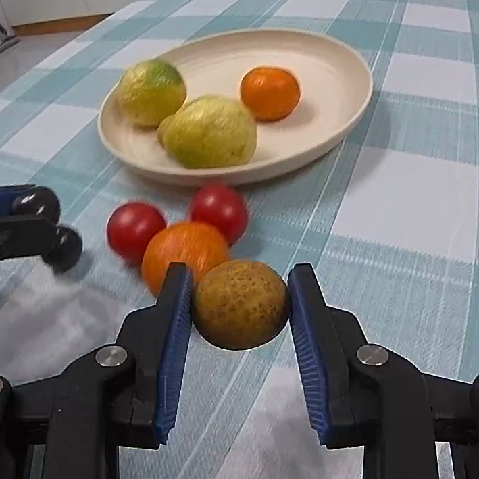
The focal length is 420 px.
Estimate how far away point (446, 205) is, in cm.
20.8
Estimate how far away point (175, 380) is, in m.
0.079
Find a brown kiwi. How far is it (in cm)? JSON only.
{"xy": [240, 313], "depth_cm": 10.6}
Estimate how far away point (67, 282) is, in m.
0.211
